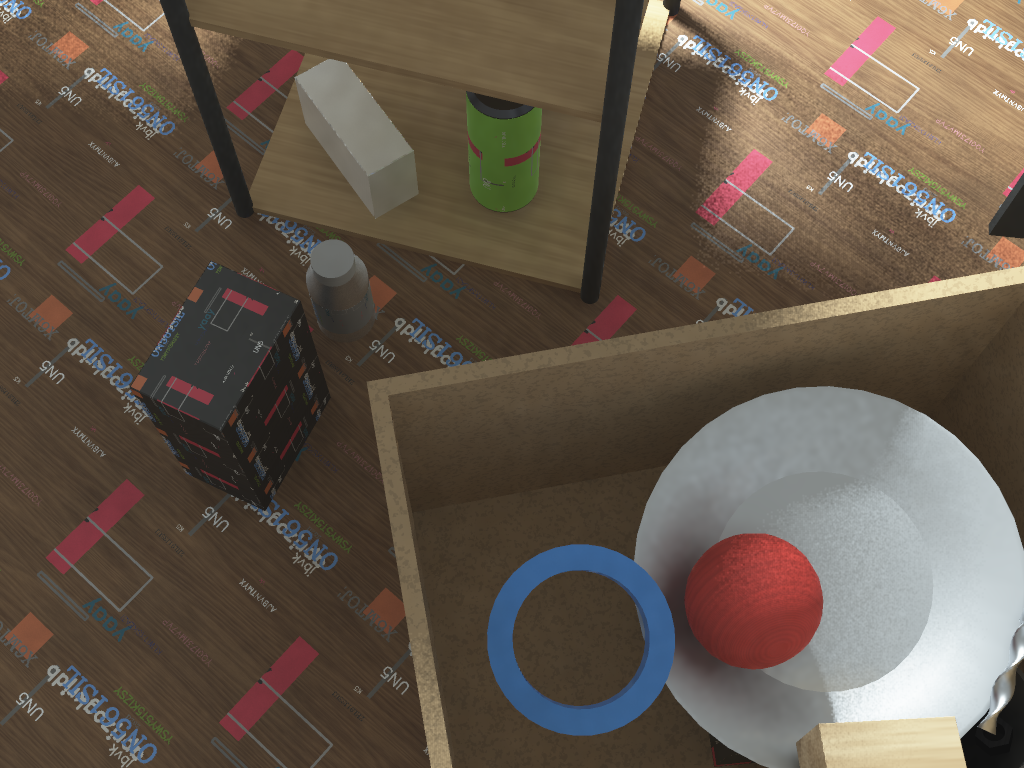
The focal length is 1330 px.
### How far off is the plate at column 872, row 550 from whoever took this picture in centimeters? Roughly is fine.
79

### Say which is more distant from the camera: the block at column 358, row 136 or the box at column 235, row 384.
block

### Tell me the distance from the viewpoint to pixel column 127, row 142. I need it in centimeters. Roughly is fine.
106

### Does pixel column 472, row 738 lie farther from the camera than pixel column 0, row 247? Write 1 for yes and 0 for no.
0

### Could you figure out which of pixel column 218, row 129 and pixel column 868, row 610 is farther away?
pixel column 218, row 129

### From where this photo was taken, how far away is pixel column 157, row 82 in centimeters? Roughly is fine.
108

